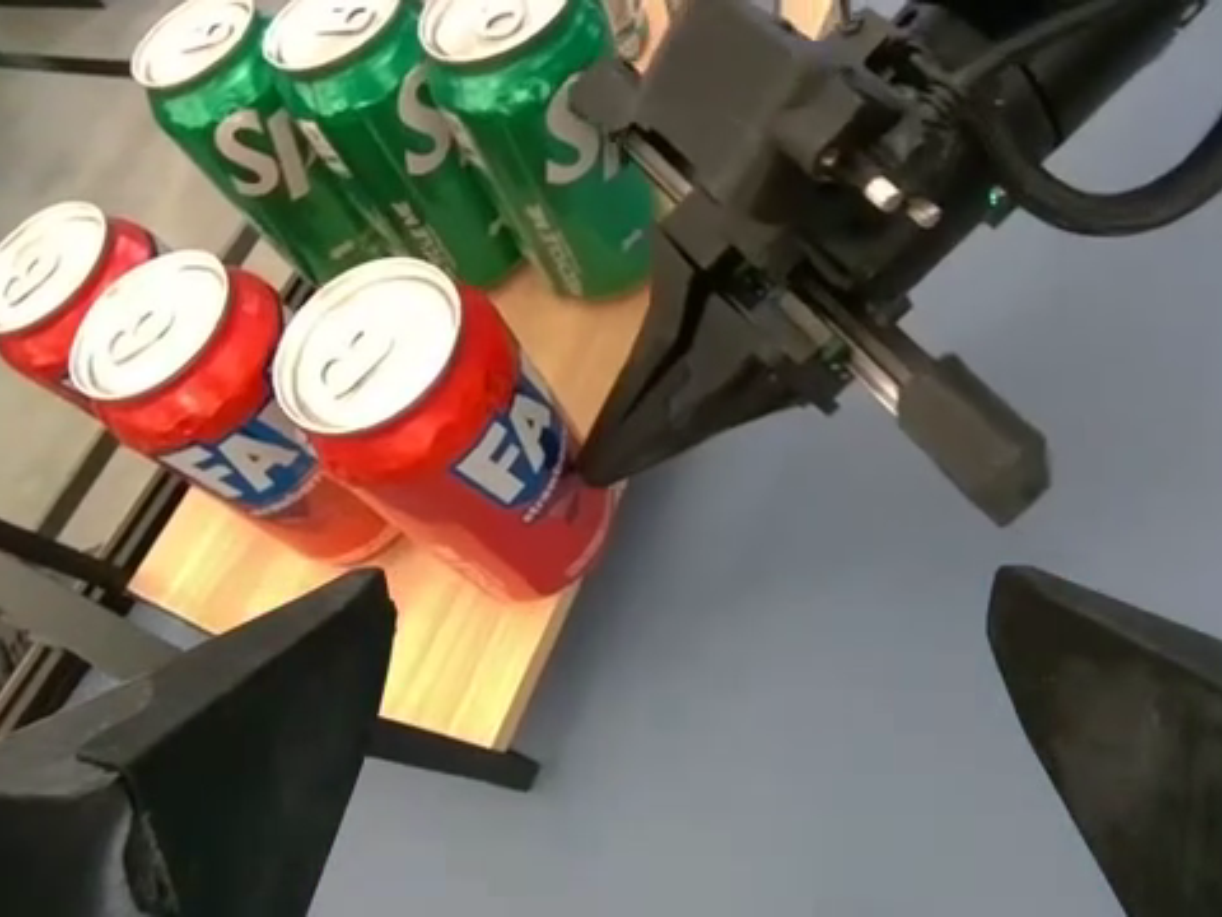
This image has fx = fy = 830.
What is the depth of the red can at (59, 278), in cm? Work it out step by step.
Real span ≈ 6.0 cm
Edges: (18, 369), (93, 207)
Apparent span = sqrt((93 - 18)^2 + (369 - 207)^2) = 179 px
Depth = focal length * real span / apparent span = 830 * 6.0 / 179 = 27.8 cm
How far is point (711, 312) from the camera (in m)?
0.225
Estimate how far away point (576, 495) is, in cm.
25.9
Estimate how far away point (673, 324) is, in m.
0.235
